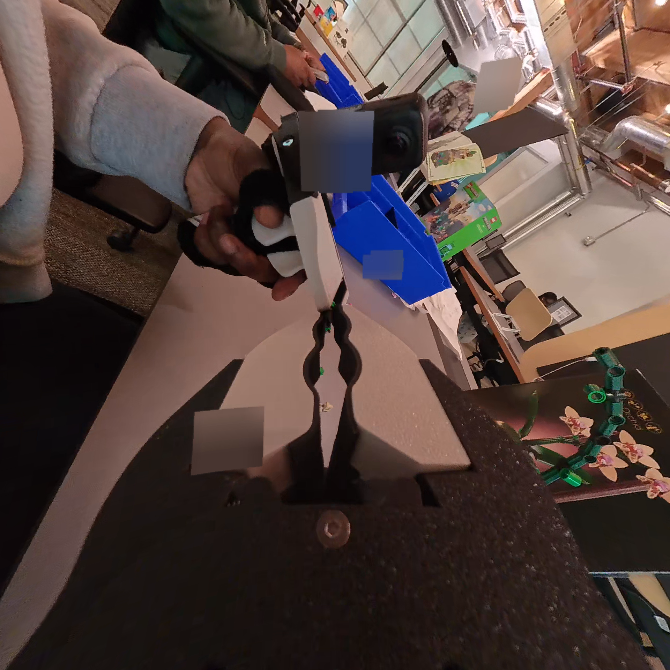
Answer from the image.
<question>what's the gap in depth from the surface at (556, 471) to the surface at (582, 234)</question>
<answer>~179.7 inches</answer>
<question>The surface at (508, 143) — depth?</question>
<answer>~40.2 inches</answer>
<question>Find which of the surface at (573, 200) and the surface at (568, 383) lies farther from the camera.</question>
<answer>the surface at (573, 200)</answer>
<question>From where the camera stands, is the surface at (363, 8) or the surface at (62, 164) closer?</question>
<answer>the surface at (62, 164)</answer>
